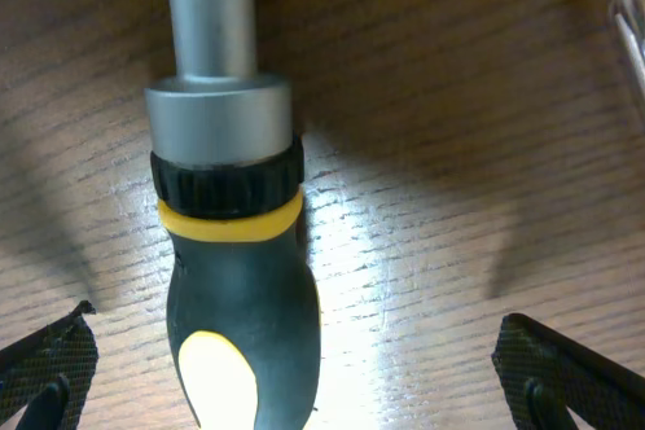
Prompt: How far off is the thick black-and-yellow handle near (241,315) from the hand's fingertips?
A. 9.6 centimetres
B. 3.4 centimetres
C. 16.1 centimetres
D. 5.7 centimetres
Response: B. 3.4 centimetres

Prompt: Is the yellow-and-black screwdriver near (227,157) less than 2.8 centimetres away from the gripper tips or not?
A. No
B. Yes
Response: A. No

